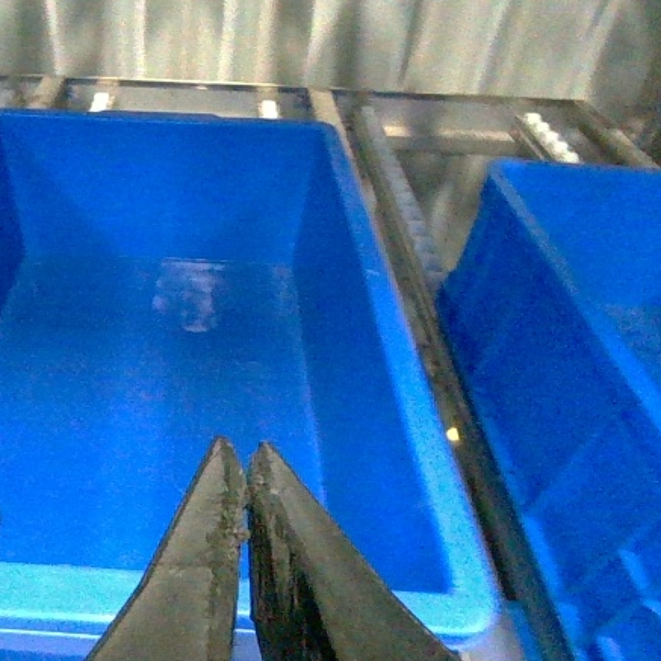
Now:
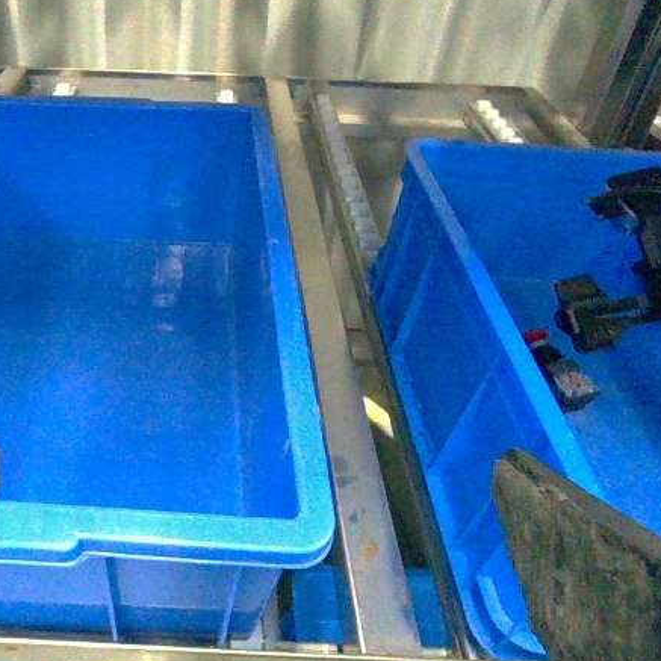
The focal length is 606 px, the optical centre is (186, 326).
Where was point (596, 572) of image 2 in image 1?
on the gripper
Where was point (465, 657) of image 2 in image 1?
out of view
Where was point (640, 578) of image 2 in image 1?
on the gripper
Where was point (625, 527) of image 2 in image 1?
on the gripper
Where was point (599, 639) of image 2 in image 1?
on the gripper
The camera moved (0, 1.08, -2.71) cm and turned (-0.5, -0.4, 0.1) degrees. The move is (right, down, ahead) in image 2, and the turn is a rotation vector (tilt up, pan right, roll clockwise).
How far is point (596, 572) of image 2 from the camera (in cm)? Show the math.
Match in image 1: it moves with the camera, so can't triangulate
Estimated depth ≈ 7.7 cm
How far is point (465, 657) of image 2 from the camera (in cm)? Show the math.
Match in image 1: out of view, so can't triangulate
Estimated depth ≈ 37.2 cm
